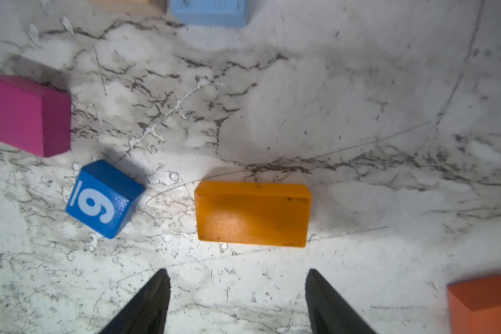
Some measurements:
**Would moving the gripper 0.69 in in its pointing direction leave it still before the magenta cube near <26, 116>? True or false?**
True

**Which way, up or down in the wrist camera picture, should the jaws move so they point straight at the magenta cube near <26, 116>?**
up

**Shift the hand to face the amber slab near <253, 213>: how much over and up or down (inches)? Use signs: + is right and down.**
0.3, -1.0

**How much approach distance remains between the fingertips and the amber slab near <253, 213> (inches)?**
0.7

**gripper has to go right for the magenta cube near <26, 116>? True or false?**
False

